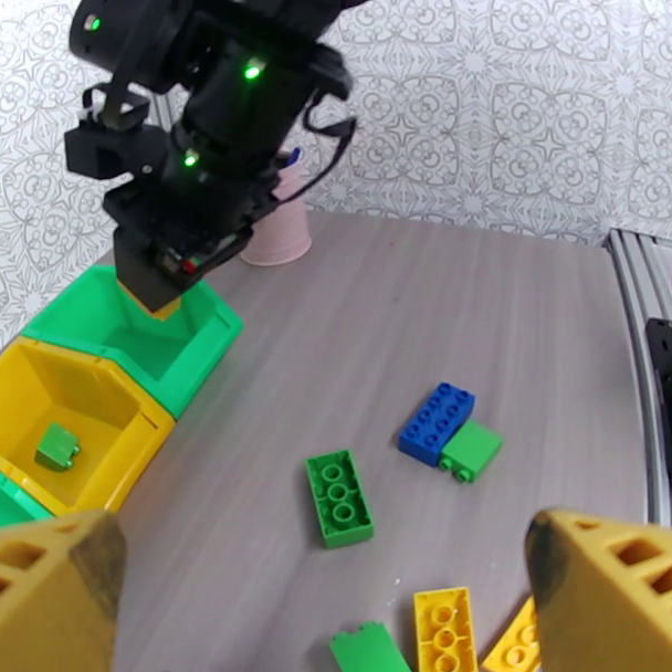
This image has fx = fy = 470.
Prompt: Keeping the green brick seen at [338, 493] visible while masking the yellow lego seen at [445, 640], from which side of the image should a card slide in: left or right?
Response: Right

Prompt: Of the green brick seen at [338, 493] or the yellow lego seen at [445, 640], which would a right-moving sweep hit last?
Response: The yellow lego

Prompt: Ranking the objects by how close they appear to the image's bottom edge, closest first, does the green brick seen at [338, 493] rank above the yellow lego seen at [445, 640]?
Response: No

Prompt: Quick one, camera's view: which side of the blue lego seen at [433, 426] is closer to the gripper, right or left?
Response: Left

